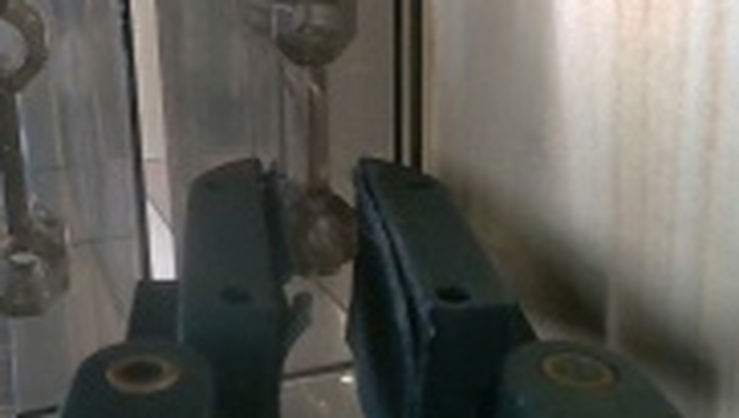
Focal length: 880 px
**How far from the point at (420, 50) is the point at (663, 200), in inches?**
1.3 inches

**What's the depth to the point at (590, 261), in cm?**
9.1 centimetres

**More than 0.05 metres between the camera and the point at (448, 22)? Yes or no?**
yes

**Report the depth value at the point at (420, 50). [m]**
0.102 metres

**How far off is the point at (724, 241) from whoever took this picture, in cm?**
7.6 centimetres

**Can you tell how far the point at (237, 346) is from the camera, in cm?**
7.3 centimetres

